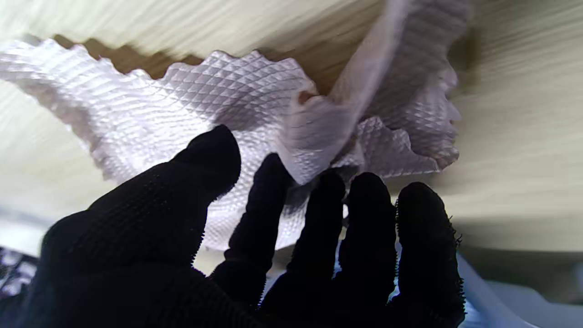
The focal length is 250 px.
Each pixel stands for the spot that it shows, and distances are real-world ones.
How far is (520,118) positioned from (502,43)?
0.037 metres

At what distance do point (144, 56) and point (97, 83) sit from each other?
3.5cm

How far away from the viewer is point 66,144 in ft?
0.543

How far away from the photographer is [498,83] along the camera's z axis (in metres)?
0.085

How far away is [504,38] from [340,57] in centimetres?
4.8

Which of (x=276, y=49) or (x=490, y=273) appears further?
(x=490, y=273)

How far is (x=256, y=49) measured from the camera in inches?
3.51

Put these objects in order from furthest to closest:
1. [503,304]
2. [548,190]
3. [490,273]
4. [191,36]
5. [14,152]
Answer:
[490,273] > [14,152] > [503,304] > [548,190] > [191,36]

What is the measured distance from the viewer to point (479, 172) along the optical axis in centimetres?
12.3

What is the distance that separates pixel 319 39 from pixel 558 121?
9.7 cm

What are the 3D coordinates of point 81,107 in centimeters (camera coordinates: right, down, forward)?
(-10.5, -3.2, 12.8)

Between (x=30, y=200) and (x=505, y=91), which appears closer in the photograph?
(x=505, y=91)

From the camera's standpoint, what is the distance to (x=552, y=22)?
0.068 meters

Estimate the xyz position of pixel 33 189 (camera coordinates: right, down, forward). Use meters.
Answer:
(-0.257, 0.021, 0.252)

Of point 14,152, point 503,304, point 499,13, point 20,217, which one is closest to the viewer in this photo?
point 499,13

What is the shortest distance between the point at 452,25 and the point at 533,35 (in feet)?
0.079

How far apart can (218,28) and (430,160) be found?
0.099 m

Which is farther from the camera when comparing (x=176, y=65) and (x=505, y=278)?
(x=505, y=278)

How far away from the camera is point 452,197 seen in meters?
0.144

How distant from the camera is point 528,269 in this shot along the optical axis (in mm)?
207

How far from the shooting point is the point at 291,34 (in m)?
0.083

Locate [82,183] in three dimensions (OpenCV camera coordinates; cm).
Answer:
(-17.1, 1.2, 21.0)

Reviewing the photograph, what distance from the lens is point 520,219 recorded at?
151 mm
